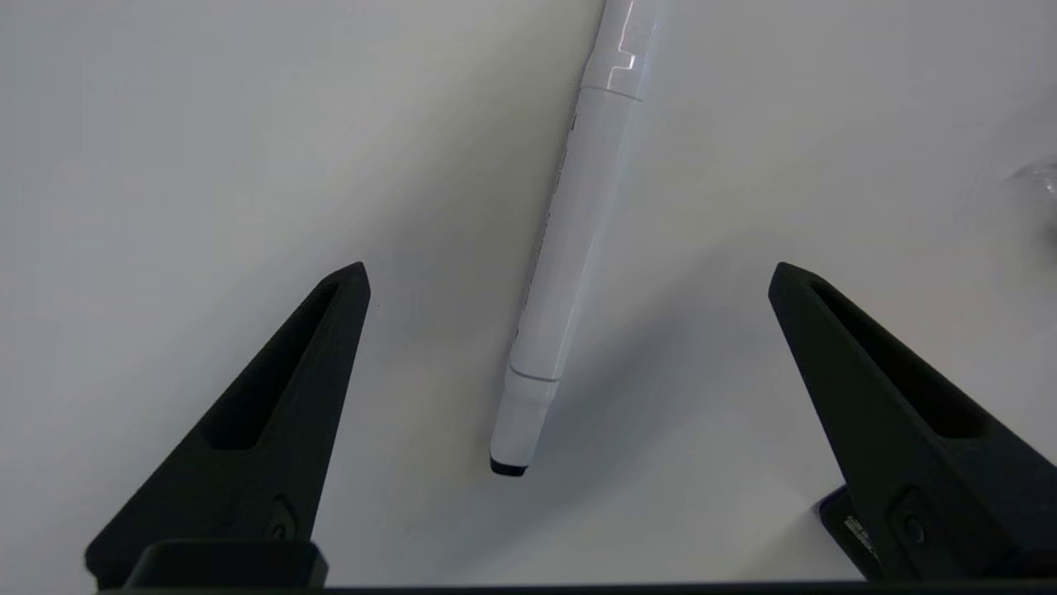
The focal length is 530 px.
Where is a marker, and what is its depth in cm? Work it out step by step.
Location: (569, 240)
Opposite edges: (543, 227), (602, 243)
Span in pixels = √((602 - 543)² + (243 - 227)²) = 61 px
Actual span ≈ 1.7 cm
Distance = focal length · actual span / span in pixels = 530 · 1.7 / 61 = 14.8 cm
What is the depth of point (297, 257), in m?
0.15
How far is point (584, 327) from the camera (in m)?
0.17
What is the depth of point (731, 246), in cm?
16.5
